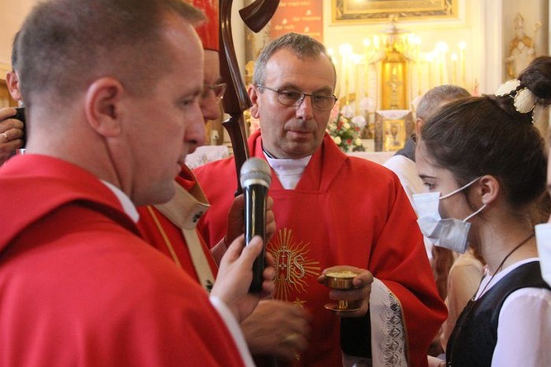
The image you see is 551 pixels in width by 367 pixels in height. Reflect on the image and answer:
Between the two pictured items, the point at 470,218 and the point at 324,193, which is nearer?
the point at 470,218

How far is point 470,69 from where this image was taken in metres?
11.9

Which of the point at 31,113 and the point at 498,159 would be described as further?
the point at 498,159

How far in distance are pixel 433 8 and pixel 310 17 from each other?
2.82 metres

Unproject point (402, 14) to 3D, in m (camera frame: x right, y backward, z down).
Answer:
(2.42, -12.62, -3.21)

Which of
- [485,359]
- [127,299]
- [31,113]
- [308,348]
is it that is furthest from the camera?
[308,348]

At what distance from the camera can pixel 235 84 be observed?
2.18 m

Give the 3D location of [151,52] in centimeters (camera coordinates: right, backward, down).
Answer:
(-21, -110, -22)

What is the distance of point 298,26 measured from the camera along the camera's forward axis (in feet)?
36.6

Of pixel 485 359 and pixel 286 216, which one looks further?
pixel 286 216

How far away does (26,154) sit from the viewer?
109cm

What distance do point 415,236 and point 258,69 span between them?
0.93 m

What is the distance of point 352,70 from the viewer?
1210 centimetres

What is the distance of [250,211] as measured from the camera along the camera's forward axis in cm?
153

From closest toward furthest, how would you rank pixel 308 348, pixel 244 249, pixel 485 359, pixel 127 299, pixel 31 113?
pixel 127 299 < pixel 31 113 < pixel 244 249 < pixel 485 359 < pixel 308 348

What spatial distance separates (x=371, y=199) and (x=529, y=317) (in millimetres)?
981

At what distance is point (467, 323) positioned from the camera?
1.86m

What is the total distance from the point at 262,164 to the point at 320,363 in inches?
38.7

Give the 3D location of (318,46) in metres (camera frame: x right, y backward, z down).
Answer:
(0.17, -2.62, -0.54)

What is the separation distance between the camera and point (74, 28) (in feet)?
3.58

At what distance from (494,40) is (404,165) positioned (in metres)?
8.44

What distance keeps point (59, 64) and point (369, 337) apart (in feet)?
5.00

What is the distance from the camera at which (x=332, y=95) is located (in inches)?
104
